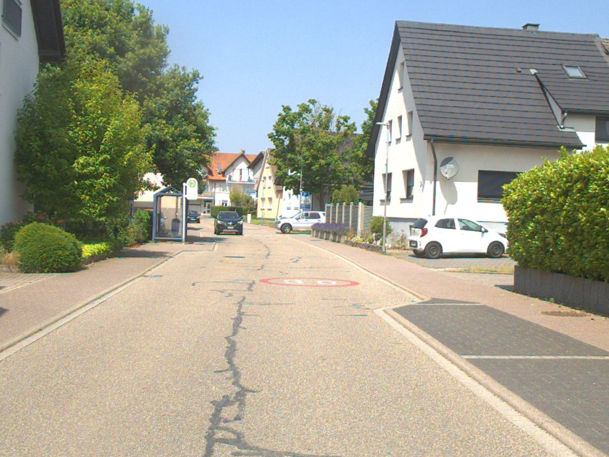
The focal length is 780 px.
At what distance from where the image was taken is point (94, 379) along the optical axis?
7305 mm

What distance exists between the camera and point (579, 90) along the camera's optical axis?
33.4 m

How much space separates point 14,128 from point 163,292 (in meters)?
10.7

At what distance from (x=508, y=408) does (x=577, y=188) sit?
772 centimetres

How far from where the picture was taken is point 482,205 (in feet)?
104

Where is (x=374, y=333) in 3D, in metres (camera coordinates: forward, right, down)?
(10.62, 0.94, 1.34)

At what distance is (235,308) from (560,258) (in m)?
6.19

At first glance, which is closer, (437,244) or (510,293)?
(510,293)

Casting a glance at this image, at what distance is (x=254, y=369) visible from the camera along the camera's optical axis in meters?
7.93

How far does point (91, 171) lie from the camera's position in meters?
23.2

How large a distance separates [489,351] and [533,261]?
7334 millimetres

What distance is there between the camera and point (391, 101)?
1473 inches

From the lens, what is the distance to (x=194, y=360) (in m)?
8.37

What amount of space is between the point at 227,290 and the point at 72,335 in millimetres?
6098

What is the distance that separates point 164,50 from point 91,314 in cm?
2983

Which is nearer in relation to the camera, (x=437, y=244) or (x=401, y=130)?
(x=437, y=244)

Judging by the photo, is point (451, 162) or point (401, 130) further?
point (401, 130)

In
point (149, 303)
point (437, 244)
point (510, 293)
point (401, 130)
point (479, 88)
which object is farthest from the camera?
point (401, 130)

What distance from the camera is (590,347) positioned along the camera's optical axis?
9.51 meters

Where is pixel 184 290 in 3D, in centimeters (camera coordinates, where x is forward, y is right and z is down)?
(1583, -242, 119)

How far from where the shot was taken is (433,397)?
6927 mm

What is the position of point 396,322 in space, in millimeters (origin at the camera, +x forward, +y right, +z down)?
(11735, 1368, 1331)

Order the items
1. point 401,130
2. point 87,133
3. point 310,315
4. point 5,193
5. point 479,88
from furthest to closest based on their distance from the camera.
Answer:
point 401,130
point 479,88
point 87,133
point 5,193
point 310,315
